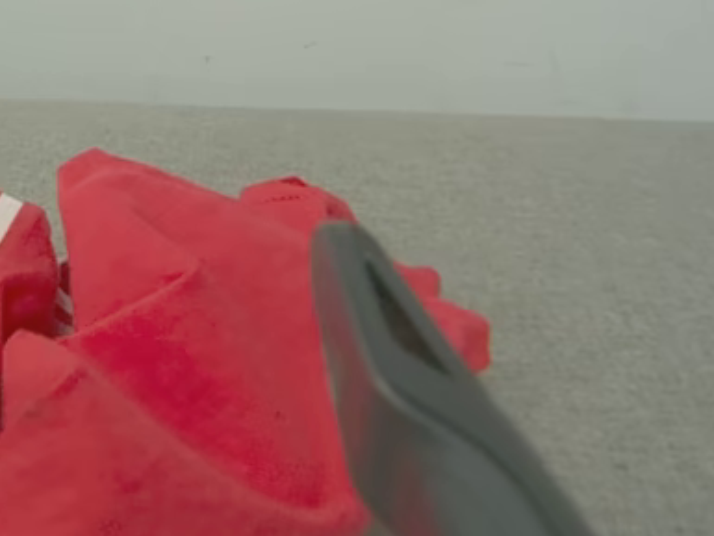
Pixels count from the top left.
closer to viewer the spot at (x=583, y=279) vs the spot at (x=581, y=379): The spot at (x=581, y=379).
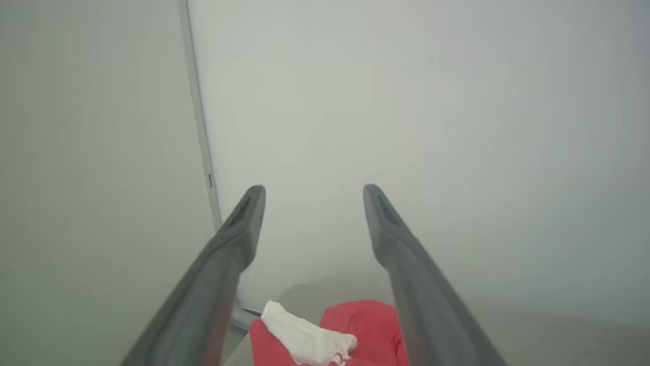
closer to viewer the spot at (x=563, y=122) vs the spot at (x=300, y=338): The spot at (x=300, y=338).
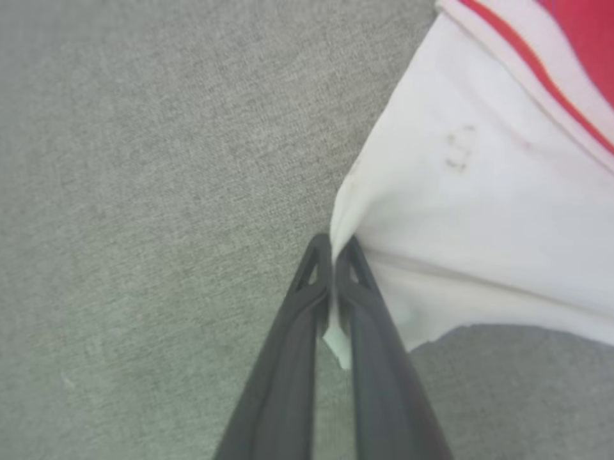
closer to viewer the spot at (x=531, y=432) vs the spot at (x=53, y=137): The spot at (x=531, y=432).
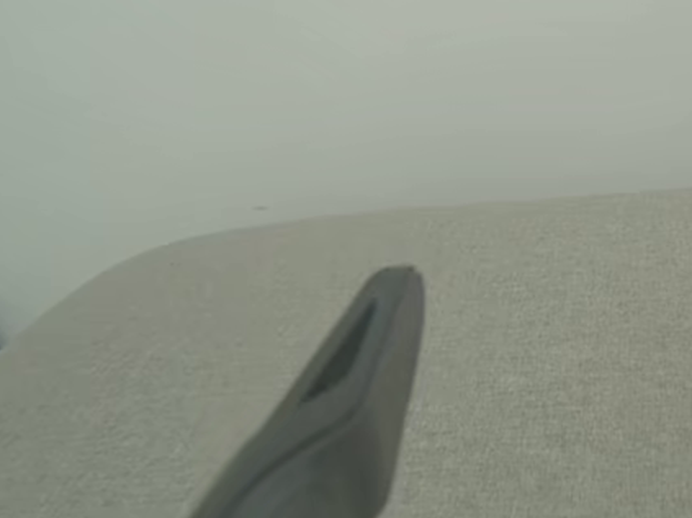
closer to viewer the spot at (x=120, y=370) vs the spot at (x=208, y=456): The spot at (x=208, y=456).
